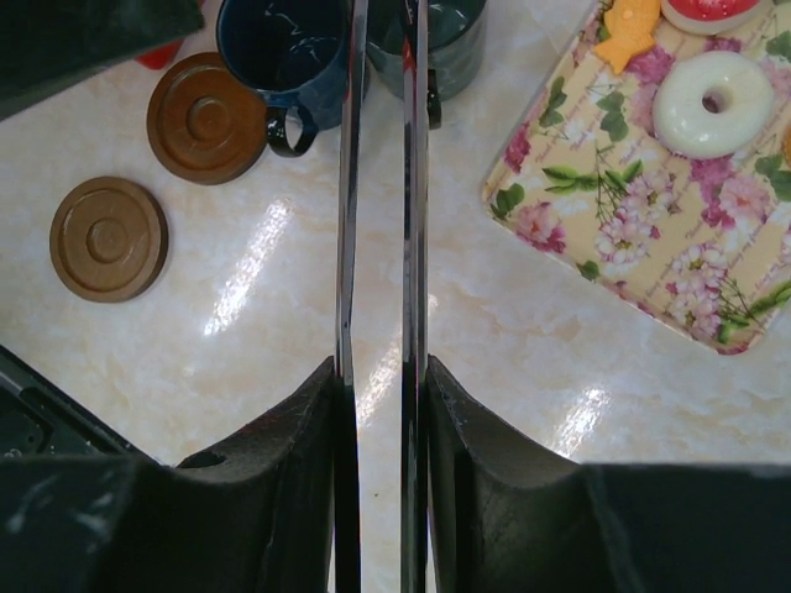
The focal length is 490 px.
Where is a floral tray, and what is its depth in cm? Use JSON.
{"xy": [685, 237], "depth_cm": 34.1}
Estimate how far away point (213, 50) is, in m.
0.409
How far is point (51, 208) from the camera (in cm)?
43.5
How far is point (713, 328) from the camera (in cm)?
33.8
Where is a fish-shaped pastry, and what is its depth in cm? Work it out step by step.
Position in the image: (633, 19)
Opposite edges: (605, 26), (654, 42)
Size in pixels = √((654 − 605)² + (42 − 26)²) = 52 px
Physical size ≈ 3.6 cm
Depth = focal length × physical size ÷ size in pixels = 490 × 3.6 ÷ 52 = 33.9 cm
